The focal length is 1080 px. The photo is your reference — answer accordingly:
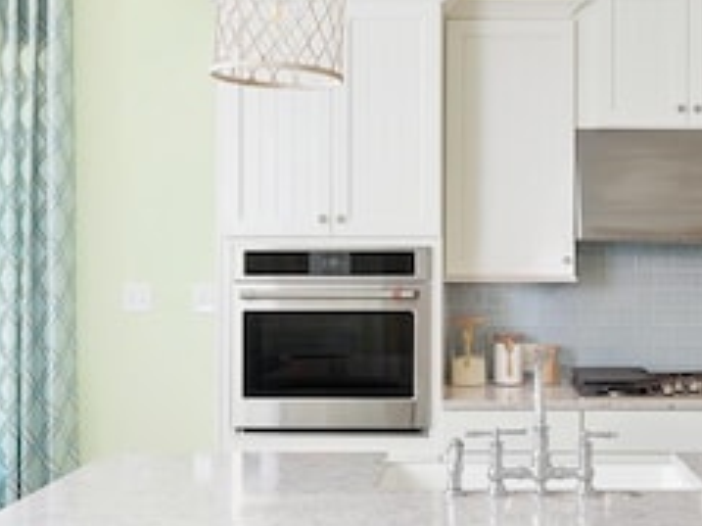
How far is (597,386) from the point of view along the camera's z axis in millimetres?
3924

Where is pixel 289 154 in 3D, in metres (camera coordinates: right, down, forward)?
(-0.22, -0.40, 4.01)

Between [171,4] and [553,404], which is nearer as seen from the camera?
[553,404]

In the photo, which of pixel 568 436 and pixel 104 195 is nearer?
pixel 568 436

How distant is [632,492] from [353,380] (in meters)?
1.81

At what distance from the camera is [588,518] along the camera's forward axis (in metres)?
2.03

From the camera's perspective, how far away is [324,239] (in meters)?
4.00

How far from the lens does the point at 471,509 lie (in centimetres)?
212

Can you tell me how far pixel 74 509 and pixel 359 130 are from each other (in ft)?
6.97

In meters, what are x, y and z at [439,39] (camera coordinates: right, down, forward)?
(0.33, -0.81, 3.95)

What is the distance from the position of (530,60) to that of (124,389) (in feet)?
6.93

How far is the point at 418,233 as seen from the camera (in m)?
3.95

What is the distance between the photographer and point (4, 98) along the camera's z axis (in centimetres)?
448

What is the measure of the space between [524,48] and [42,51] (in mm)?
1939

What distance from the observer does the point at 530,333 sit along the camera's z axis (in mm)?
4370

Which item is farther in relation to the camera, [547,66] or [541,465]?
[547,66]

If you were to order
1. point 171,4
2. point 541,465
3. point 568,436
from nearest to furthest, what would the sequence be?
point 541,465
point 568,436
point 171,4

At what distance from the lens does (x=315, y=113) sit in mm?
3992

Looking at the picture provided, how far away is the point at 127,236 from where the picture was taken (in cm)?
459

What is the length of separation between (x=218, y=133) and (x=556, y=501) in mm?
2290

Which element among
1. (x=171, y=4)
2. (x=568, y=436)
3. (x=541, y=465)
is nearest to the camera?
(x=541, y=465)

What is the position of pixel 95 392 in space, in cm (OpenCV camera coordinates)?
(-103, 53, 458)

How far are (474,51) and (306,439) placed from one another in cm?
158
